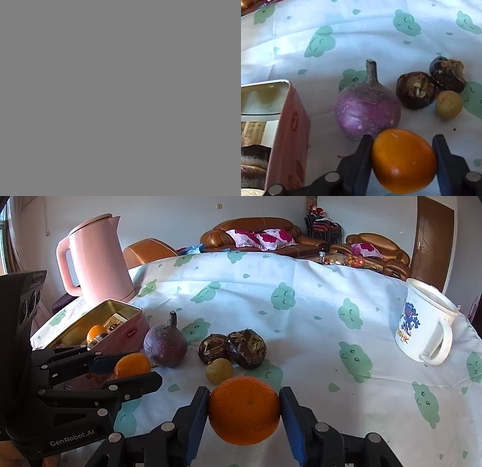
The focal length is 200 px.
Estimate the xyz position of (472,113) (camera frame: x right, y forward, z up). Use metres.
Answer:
(0.106, 0.166, -0.016)

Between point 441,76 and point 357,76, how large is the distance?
0.315ft

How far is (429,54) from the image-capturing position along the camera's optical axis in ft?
0.782

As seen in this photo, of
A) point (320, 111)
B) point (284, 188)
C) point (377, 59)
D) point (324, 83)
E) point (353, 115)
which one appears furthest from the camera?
point (377, 59)

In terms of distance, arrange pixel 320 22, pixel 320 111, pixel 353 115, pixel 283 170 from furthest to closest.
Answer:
1. pixel 320 22
2. pixel 320 111
3. pixel 353 115
4. pixel 283 170

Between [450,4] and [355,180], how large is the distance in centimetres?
35.4

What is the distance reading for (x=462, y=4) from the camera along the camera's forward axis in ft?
1.013

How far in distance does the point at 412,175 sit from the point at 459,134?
0.089 m

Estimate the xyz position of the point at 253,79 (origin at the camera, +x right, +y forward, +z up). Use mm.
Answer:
(-157, 246, 23)

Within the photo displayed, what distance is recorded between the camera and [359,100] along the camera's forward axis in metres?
0.136

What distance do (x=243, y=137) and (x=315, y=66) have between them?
0.130 m

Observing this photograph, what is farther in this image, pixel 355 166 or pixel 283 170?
pixel 283 170

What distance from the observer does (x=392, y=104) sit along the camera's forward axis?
5.54 inches

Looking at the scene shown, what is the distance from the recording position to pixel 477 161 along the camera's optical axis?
13.0cm

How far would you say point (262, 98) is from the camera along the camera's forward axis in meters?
0.172

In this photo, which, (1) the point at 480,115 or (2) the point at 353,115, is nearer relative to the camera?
(2) the point at 353,115

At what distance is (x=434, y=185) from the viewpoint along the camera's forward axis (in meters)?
0.124

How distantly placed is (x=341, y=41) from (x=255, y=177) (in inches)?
8.74

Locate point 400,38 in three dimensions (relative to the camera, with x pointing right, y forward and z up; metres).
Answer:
(0.055, 0.273, 0.089)

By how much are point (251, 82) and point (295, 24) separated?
0.394 ft

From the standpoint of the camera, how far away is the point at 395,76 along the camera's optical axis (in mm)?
216

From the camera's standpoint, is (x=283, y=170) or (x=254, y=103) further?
(x=254, y=103)

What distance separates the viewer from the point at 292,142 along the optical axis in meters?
0.135
